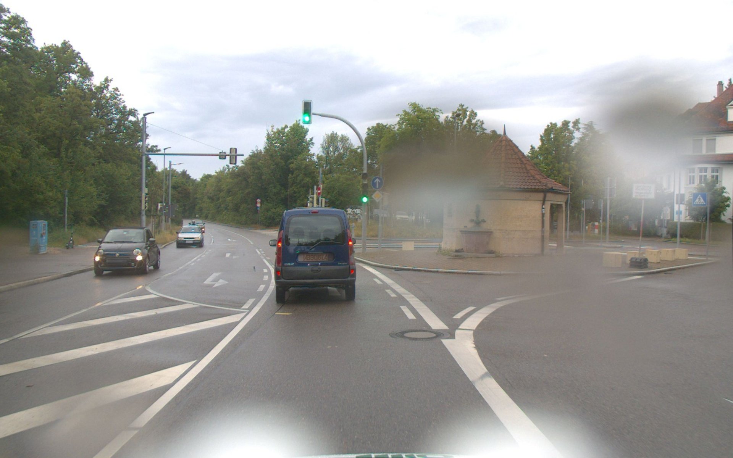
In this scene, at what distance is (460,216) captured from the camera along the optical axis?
2537 cm

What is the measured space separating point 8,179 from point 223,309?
105ft

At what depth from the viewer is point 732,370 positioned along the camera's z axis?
7143mm

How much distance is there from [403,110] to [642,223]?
110ft

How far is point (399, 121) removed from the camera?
59172mm

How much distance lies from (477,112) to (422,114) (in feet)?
20.7

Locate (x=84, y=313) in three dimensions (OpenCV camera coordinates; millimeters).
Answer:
(-5242, 1525, 11204)

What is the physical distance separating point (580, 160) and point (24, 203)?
40992mm

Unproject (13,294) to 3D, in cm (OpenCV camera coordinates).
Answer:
(-832, 153, 1426)

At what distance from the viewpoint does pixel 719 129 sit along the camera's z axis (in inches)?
2555

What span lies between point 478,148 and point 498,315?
140 ft

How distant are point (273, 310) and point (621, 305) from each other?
6.95 meters

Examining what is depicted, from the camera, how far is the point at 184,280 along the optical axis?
17.7m

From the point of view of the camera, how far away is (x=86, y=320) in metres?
10.4

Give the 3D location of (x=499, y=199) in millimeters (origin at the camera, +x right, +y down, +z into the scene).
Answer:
(5004, -969, 24354)

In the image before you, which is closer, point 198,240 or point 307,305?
point 307,305

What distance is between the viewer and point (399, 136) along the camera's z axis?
57021mm

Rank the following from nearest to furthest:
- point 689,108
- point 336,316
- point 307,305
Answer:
point 336,316 < point 307,305 < point 689,108

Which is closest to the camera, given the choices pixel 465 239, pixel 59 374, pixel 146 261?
pixel 59 374

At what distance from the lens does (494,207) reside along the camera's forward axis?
2445cm

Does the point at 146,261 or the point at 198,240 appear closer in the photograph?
the point at 146,261

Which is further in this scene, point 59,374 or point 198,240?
point 198,240

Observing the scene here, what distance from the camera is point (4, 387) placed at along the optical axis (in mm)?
6036
